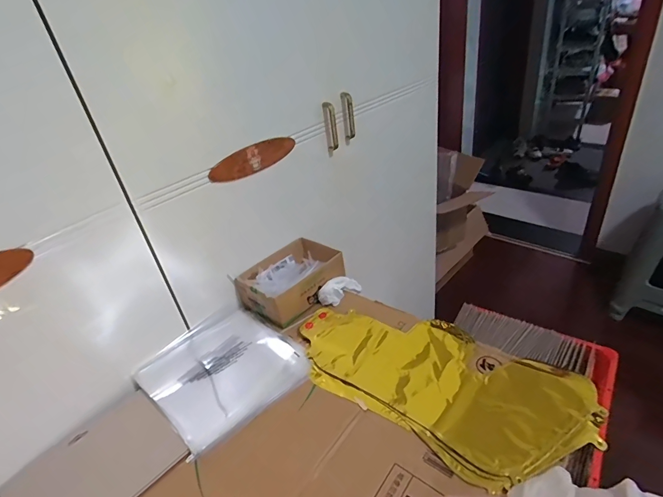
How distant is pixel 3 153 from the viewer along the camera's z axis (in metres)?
0.591

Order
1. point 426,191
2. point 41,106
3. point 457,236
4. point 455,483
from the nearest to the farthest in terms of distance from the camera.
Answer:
point 455,483 → point 41,106 → point 426,191 → point 457,236

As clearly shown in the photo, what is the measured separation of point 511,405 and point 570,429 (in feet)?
0.241

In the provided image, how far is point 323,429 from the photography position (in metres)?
0.526

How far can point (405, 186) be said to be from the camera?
127.7cm

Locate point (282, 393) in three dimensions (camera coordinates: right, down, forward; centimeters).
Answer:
(-7.3, 21.9, 57.5)

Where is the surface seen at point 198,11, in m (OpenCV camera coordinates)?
(-0.278, -0.498, 0.808)

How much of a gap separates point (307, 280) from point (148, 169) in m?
0.445

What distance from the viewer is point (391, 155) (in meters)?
1.202

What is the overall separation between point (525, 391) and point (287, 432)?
34.4cm

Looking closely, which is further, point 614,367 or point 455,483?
point 614,367

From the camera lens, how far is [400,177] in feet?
4.127

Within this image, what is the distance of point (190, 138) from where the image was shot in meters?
0.917

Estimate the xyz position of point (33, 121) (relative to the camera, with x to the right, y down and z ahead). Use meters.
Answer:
(-0.465, -0.198, 0.611)

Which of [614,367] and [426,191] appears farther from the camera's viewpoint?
[426,191]

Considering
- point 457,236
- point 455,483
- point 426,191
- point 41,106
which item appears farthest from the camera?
point 457,236

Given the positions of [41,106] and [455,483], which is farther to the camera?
[41,106]

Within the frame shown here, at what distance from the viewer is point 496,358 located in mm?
595

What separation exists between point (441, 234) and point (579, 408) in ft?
4.254

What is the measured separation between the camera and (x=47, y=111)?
618 mm

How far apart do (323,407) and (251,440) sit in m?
0.107

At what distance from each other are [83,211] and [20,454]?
346 mm

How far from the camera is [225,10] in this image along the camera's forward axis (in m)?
0.798
